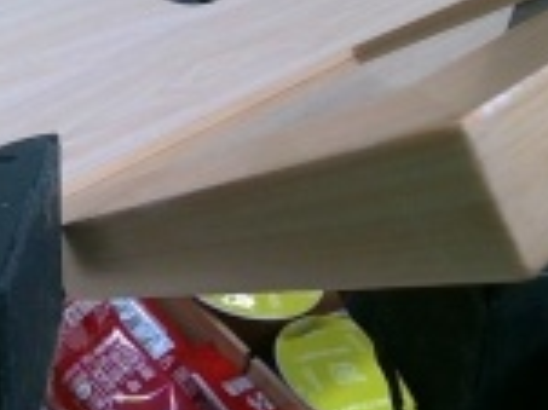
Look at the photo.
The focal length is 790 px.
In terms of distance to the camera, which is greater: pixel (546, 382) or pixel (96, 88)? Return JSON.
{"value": "pixel (96, 88)"}

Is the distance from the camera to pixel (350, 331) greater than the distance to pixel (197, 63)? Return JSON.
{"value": false}

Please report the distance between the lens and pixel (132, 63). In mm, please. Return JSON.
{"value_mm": 472}

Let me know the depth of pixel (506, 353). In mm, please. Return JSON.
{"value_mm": 81}

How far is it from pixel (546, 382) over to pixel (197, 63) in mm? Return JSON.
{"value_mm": 419}

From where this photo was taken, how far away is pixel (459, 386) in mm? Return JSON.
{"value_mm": 85}

